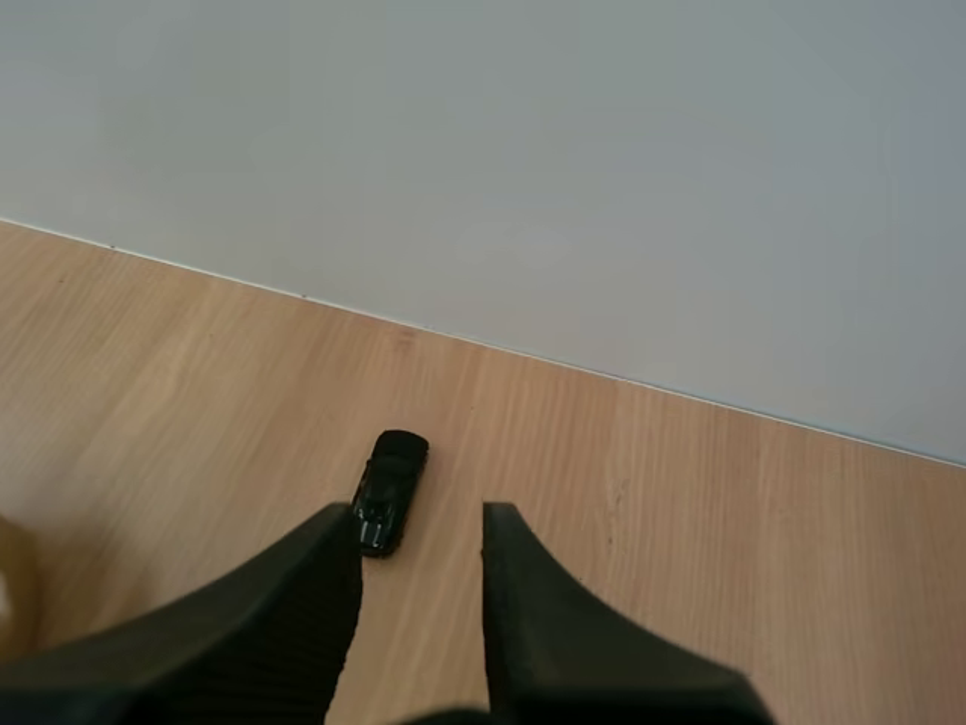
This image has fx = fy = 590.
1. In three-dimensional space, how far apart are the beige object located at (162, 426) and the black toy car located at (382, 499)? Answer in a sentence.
I'd say 0.137 meters.
